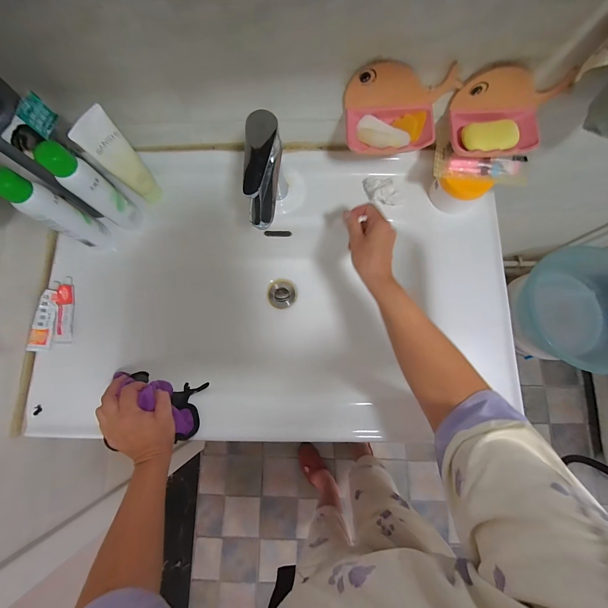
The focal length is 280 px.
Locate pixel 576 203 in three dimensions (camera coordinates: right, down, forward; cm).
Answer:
(64.7, -23.9, 65.9)

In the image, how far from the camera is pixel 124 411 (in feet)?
1.263

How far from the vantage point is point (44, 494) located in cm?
47.1

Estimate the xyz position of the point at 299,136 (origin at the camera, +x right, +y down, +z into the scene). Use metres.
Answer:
(-0.007, -0.291, 0.483)

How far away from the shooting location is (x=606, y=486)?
106.2 cm

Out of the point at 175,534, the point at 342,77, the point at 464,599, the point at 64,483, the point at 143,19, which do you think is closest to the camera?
the point at 464,599

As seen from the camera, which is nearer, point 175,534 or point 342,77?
point 342,77

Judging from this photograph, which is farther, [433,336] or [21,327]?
[21,327]

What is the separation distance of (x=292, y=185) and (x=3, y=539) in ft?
2.371

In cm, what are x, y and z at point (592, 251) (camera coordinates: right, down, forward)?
(85.3, -15.5, 82.0)

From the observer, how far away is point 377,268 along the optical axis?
0.377 meters

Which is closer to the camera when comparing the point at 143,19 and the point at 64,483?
the point at 143,19

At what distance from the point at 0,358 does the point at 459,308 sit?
72.5 cm

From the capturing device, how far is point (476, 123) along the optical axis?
0.405 metres

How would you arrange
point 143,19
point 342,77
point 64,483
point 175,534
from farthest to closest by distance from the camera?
point 175,534 > point 64,483 > point 342,77 > point 143,19

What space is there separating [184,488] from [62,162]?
45.82 inches

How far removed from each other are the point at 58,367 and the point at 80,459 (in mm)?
217

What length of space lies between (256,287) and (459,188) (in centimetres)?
41.2

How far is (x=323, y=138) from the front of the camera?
480 millimetres

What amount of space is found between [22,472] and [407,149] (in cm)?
76.7

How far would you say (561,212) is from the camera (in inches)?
26.79

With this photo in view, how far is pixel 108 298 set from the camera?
1.610 feet

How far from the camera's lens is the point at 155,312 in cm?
52.2
